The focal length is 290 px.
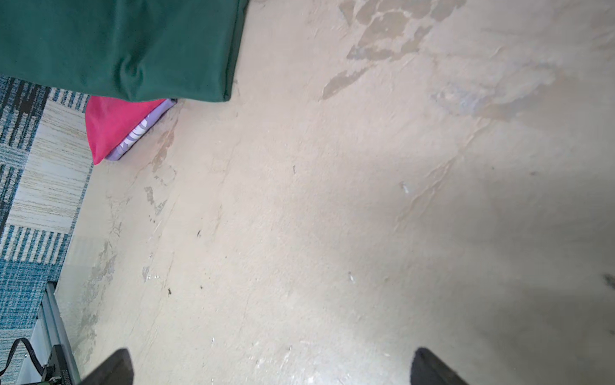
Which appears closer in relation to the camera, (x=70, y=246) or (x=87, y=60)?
(x=87, y=60)

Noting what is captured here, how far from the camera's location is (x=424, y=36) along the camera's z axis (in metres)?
0.172

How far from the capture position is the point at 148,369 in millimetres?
255

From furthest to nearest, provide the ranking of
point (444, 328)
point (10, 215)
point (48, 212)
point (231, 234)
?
point (48, 212), point (10, 215), point (231, 234), point (444, 328)

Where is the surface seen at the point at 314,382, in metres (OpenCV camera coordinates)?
(0.003, 0.099, 0.157)

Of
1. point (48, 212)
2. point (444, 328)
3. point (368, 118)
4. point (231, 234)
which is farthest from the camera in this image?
point (48, 212)

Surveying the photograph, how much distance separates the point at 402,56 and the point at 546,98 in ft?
0.239

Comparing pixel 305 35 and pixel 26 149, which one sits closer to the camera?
pixel 305 35

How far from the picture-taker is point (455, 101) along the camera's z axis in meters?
0.153

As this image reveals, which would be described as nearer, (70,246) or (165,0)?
(165,0)

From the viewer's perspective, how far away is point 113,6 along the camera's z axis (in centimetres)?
26.2

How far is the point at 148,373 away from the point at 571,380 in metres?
0.301

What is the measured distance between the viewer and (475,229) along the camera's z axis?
0.134 m

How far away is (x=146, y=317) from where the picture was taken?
280 millimetres

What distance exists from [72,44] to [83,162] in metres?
0.441

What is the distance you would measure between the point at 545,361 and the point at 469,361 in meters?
0.024

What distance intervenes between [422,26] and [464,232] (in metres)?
0.111

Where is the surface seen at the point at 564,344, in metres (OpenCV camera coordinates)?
(0.088, 0.050, 0.110)

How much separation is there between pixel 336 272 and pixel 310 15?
7.48 inches

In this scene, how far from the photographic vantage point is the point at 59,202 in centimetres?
56.4

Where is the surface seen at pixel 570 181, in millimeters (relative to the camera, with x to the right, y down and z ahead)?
(98, -4, 121)

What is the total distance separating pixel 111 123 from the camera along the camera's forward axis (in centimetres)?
37.9

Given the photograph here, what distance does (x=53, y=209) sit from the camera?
1.824 ft
